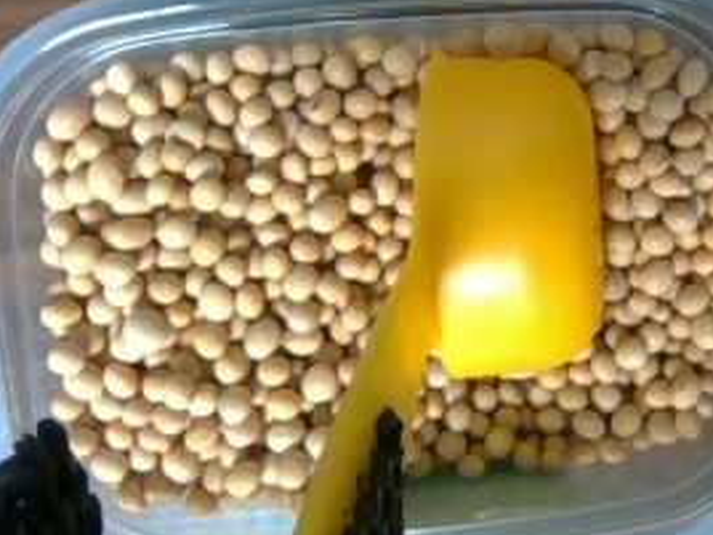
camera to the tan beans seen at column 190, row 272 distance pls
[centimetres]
17.1 cm.
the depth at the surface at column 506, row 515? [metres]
0.172 m.
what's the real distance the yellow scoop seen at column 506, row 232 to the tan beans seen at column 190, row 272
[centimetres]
6.2 cm.
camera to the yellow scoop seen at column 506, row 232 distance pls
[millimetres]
147 mm.
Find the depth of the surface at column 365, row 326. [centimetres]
17.5 cm.
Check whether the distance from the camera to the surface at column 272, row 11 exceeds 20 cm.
No.
